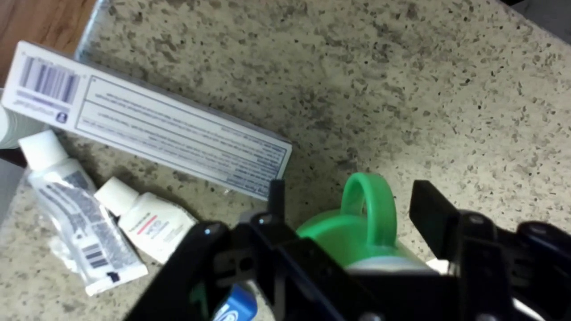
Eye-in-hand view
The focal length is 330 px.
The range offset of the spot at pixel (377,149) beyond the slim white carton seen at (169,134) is 4.4 cm.
